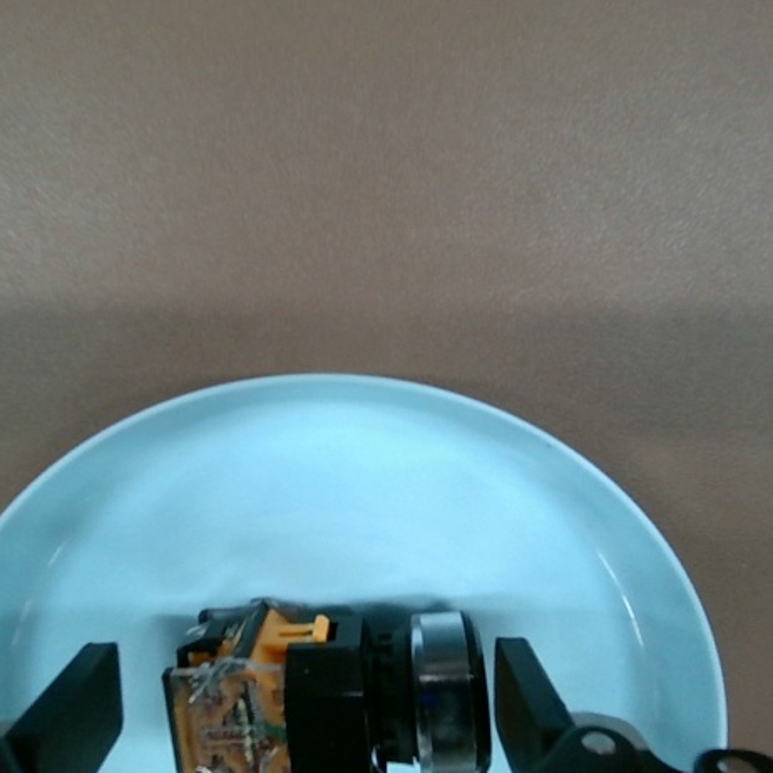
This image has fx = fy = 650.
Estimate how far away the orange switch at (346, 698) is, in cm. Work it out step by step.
Real size ~ 6.8 cm
Edge pixels: (169, 705), (486, 694)
Size in the image = sqrt((486 - 169)**2 + (705 - 694)**2) = 317 px
Depth = focal length * real size / size in the image = 650 * 6.8 / 317 = 13.9 cm
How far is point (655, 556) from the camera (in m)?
0.141
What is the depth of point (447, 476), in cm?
15.1
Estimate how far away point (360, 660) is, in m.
0.137
